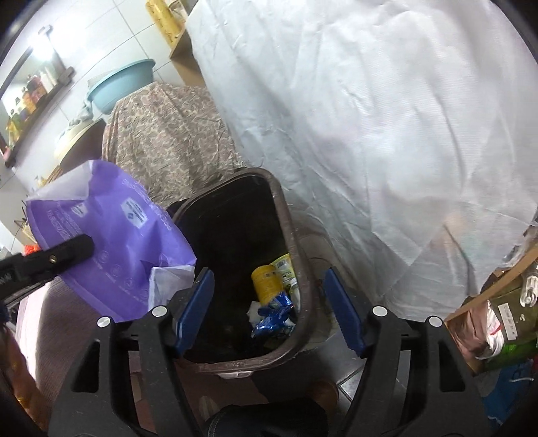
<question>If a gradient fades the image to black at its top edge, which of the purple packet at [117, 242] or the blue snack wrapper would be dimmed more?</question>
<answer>the purple packet</answer>
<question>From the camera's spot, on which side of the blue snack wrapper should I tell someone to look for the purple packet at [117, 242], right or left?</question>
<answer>left</answer>
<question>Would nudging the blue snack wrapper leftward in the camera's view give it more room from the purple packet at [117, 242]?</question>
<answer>no</answer>
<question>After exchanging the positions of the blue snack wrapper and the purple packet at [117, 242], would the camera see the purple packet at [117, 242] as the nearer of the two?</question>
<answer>no</answer>
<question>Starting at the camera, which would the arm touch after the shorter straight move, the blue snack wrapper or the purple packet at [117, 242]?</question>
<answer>the purple packet</answer>
